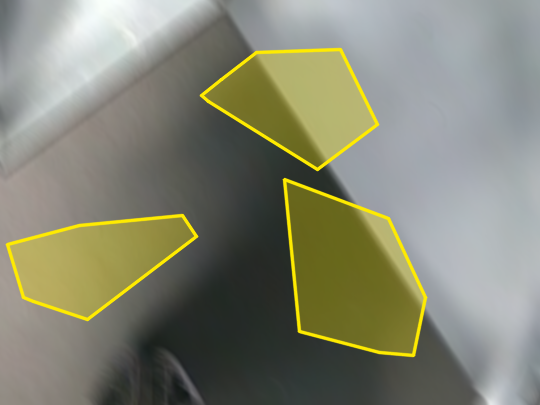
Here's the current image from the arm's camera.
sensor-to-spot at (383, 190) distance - 17.2 cm.
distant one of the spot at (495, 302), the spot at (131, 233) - The spot at (495, 302).
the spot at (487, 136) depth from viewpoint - 16.9 cm.
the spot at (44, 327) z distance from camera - 15.3 cm.
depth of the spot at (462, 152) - 17.0 cm.
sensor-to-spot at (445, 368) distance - 15.5 cm.
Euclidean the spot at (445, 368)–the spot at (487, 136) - 4.7 cm.
